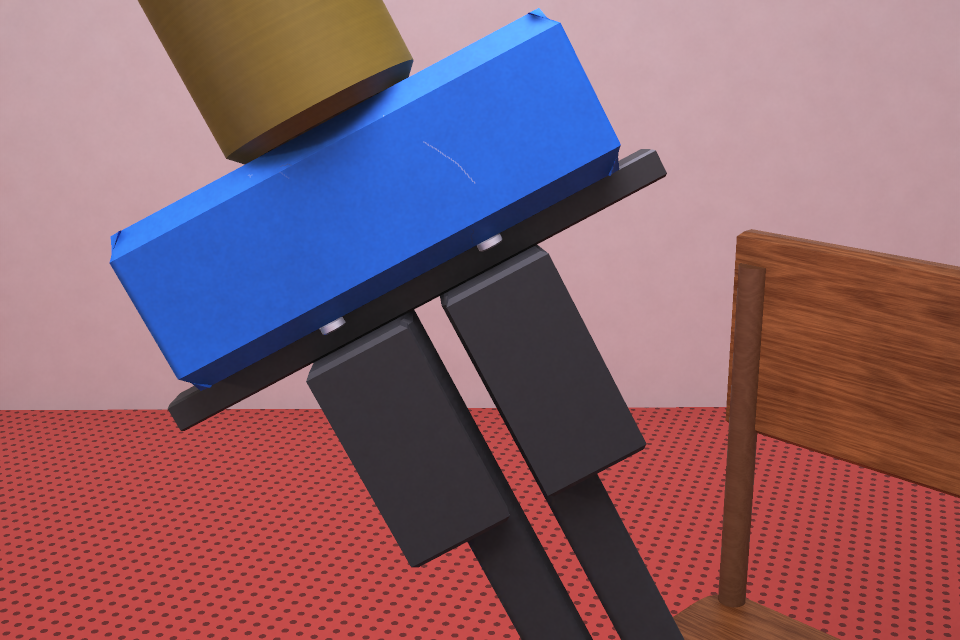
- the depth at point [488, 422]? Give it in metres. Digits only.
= 2.82
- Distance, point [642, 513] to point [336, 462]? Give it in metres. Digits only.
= 0.72
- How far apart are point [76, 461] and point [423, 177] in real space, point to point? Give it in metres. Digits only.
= 2.61
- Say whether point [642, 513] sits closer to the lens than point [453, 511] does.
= No.
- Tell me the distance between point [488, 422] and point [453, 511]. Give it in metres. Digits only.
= 2.61
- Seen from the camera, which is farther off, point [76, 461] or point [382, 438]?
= point [76, 461]
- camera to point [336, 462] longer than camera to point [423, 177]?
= Yes.
